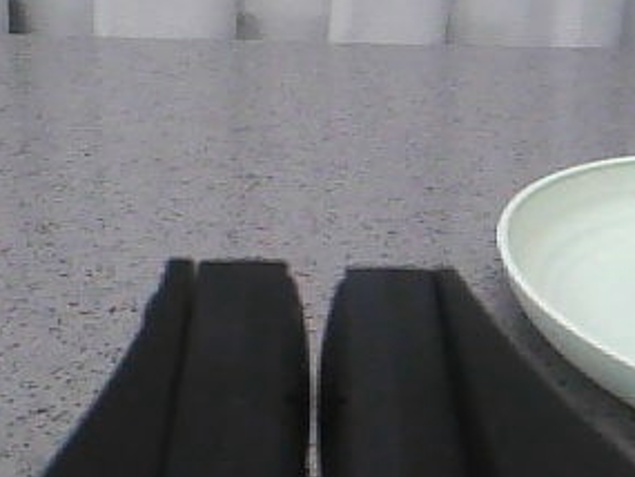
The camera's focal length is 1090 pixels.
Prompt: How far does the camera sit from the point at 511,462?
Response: 8.0 centimetres

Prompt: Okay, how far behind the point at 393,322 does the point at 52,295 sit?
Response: 27.0 centimetres

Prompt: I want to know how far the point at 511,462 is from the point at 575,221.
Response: 34.3 centimetres

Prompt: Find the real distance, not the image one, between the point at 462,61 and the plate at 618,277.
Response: 31.3 centimetres

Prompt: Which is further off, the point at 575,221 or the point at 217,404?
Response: The point at 575,221

